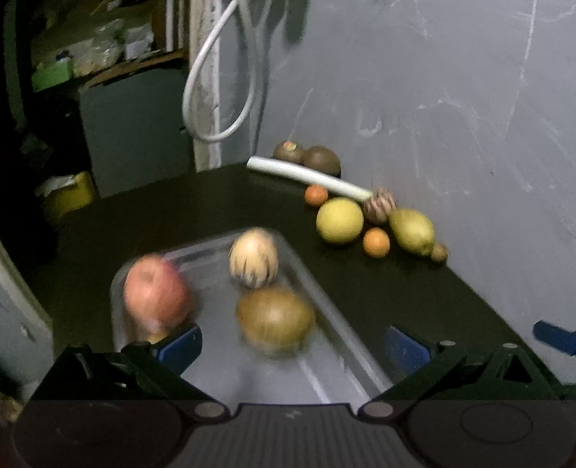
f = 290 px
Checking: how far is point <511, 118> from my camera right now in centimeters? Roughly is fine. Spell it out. Twenty-two centimetres
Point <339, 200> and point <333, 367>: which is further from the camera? Point <339, 200>
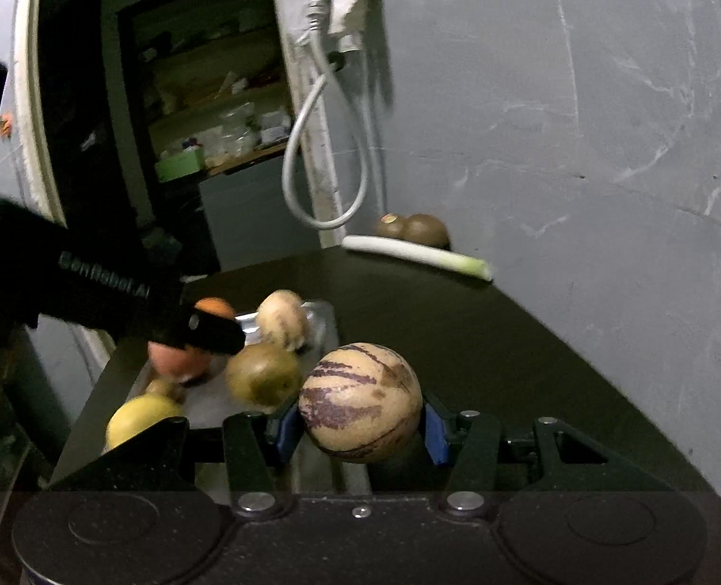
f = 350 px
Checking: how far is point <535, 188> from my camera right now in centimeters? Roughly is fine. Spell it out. Twenty-eight centimetres
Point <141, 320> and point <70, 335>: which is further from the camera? Point <70, 335>
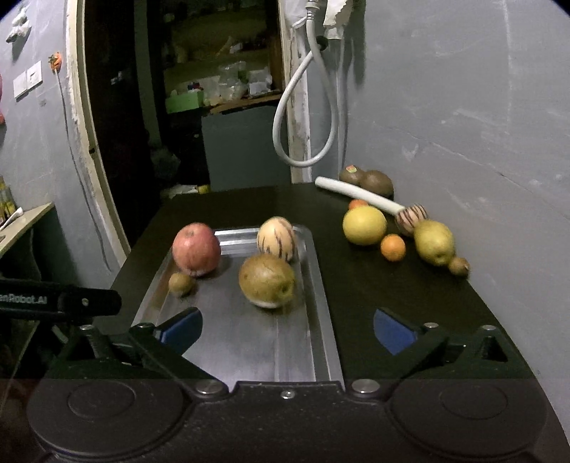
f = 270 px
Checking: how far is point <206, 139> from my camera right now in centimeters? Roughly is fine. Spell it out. One hundred eight centimetres
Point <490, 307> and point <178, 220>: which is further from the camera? Point <178, 220>
